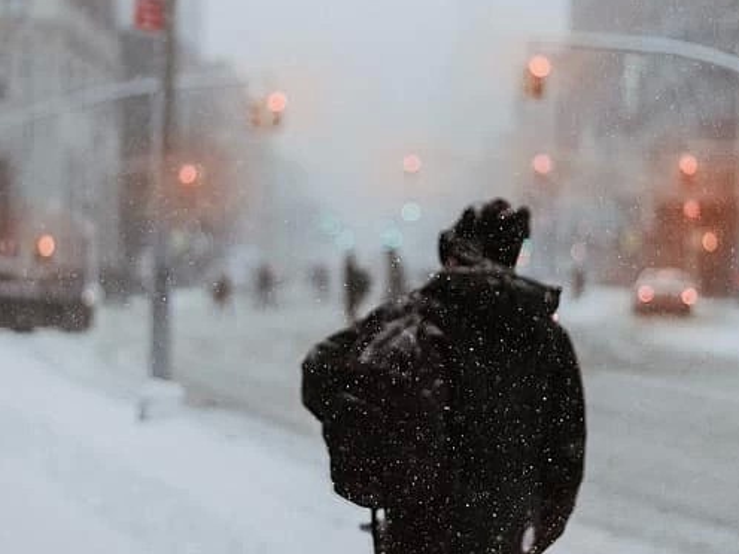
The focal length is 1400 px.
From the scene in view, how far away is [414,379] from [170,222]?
12158 millimetres

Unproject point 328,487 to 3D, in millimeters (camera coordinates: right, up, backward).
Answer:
(-304, -1568, -10396)

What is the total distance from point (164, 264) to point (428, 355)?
11.8 m

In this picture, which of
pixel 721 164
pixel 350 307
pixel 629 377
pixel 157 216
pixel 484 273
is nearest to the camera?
pixel 484 273

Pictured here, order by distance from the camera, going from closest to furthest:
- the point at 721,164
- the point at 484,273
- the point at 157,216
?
the point at 484,273, the point at 157,216, the point at 721,164

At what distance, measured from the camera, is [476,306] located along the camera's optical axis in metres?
3.77

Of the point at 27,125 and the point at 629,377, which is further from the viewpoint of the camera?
the point at 27,125

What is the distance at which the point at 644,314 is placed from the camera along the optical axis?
4585 cm

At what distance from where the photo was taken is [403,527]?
386cm

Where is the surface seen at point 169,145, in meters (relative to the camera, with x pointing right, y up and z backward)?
(-2.26, 1.49, -15.87)

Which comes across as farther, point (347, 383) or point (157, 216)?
point (157, 216)

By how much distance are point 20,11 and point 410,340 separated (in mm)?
72903

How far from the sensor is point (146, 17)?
15731mm

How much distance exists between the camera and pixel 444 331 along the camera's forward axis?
379 cm

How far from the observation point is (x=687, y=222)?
246 ft

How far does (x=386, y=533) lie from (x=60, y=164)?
7295 centimetres

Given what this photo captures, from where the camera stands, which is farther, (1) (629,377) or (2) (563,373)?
(1) (629,377)

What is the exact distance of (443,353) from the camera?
3780mm

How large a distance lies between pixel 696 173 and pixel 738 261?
500 cm

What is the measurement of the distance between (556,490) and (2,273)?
2773 centimetres

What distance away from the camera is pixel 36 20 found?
2889 inches

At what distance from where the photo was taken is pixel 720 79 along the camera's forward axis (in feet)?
218

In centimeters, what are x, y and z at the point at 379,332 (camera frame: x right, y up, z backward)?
(3, -16, -389)
